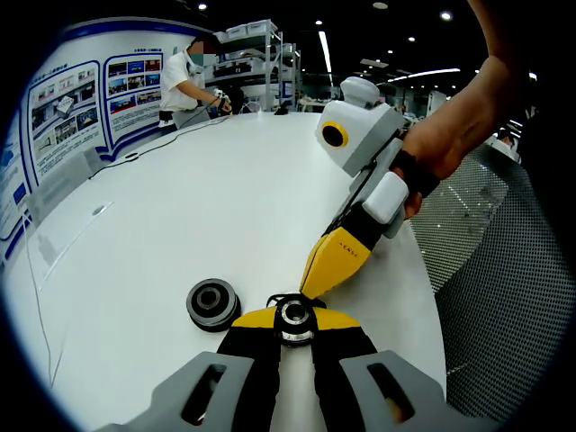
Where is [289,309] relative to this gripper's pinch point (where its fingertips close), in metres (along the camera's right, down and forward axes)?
(-0.006, 0.005, 0.011)

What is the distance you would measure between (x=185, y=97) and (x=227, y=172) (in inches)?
50.26

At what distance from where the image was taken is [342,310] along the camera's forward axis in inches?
5.53

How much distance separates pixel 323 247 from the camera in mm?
115

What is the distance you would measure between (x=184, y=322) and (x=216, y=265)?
0.067m

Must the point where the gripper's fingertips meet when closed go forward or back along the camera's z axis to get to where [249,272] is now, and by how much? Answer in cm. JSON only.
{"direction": "forward", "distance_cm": 5.6}

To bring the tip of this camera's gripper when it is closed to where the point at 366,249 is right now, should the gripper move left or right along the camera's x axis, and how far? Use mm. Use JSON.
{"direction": "right", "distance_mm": 43}

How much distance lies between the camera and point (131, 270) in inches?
6.22

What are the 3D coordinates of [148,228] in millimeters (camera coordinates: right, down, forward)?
(-211, 11, 219)

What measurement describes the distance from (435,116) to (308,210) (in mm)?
195

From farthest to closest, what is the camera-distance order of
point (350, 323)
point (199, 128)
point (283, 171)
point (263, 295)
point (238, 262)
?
1. point (199, 128)
2. point (283, 171)
3. point (238, 262)
4. point (263, 295)
5. point (350, 323)

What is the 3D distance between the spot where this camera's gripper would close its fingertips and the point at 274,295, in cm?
3.2

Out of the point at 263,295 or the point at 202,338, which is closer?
the point at 202,338

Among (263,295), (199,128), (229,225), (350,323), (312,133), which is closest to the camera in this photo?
(350,323)

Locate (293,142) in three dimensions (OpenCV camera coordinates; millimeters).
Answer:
(3, -235, 542)

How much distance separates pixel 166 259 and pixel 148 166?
45.0cm

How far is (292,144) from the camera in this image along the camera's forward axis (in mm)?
522

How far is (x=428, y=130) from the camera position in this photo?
129 mm

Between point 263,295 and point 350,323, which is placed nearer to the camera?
point 350,323

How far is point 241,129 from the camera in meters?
0.774

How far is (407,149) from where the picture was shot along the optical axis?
0.141 meters

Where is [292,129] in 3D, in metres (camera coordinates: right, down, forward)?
(0.001, -0.379, 0.726)

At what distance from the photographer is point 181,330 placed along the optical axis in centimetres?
11.7

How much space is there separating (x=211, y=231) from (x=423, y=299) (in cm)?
24.4

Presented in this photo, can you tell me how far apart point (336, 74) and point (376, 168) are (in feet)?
22.189

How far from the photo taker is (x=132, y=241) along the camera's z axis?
195 mm

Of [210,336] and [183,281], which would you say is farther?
[183,281]
